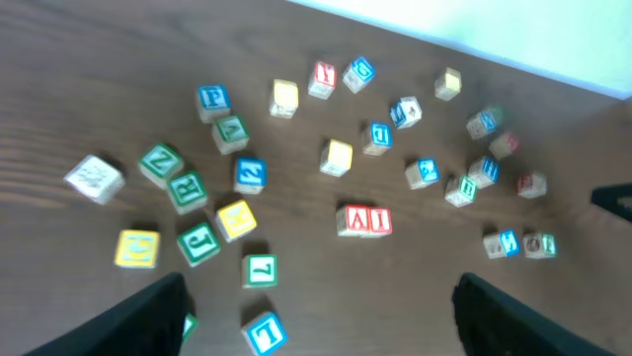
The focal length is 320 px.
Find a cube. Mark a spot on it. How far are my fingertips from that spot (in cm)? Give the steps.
Where the fingertips would meet: pixel (315, 292), depth ≈ 9.5 cm
Cube: pixel (93, 178), depth ≈ 28.7 cm
Ahead = object depth - fingertip depth = 28.7 - 9.5 = 19.2 cm
Right of the fingertips ≈ -20.3 cm
Down from the fingertips ≈ -3.4 cm
Distance = √(ahead² + right² + down²) = √(19.2² + (-20.3)² + (-3.4)²) = 28.1 cm
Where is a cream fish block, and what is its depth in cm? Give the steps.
Pixel: (337, 156)
Opposite edges: (332, 175), (340, 142)
Size in the image = √((340 - 332)² + (175 - 142)²) = 34 px
Physical size ≈ 4.4 cm
Distance from the camera = focal length · physical size / size in the image = 320 · 4.4 / 34 = 41.4 cm
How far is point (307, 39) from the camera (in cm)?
48.6
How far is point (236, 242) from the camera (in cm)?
34.6
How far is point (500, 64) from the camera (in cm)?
66.9
